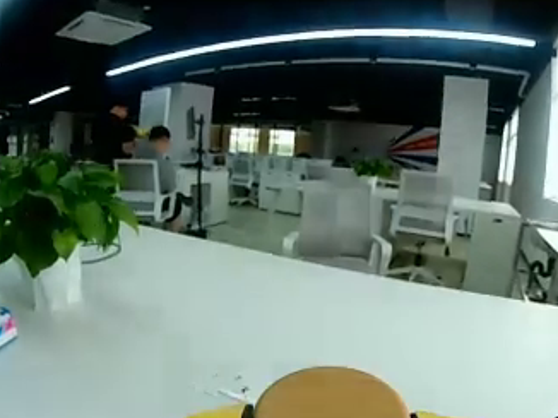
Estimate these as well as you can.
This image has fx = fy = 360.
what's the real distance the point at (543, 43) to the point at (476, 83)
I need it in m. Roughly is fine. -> 1.2
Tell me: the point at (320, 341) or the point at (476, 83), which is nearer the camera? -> point at (320, 341)
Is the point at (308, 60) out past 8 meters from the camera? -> No.
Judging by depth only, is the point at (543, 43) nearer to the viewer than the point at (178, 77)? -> Yes.
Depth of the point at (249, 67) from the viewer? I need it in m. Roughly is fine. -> 5.2
